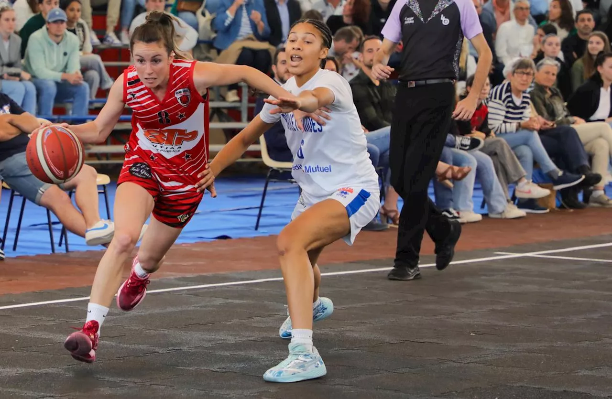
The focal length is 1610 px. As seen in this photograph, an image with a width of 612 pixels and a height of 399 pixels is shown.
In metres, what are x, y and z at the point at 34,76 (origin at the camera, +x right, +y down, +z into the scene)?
(-3.25, -1.48, 19.29)

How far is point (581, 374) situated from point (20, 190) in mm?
6727

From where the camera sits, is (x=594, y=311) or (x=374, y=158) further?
(x=374, y=158)

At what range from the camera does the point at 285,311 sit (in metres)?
9.47

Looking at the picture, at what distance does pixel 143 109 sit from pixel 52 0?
458 inches

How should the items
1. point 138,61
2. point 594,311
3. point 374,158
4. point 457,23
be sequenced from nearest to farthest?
point 138,61 → point 594,311 → point 457,23 → point 374,158

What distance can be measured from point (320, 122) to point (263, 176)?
16007 millimetres

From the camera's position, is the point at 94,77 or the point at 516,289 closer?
the point at 516,289

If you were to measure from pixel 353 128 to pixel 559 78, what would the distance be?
52.7 feet

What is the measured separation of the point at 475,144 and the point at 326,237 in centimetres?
946

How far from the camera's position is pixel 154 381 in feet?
22.3

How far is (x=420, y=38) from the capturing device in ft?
37.0

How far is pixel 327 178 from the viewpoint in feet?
25.9

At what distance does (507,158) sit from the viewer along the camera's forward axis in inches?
696

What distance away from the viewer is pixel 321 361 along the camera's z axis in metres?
6.98

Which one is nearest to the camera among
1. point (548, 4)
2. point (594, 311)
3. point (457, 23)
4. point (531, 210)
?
point (594, 311)

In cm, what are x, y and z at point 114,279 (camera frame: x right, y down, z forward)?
(-88, 37, 739)

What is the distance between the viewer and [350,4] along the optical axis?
22.3 metres

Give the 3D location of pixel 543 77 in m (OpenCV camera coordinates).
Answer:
(2.89, -1.49, 19.60)

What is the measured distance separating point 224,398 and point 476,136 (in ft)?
36.6

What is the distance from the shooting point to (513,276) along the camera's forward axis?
38.2 ft

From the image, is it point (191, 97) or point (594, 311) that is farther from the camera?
point (594, 311)

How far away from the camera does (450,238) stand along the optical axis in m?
11.6
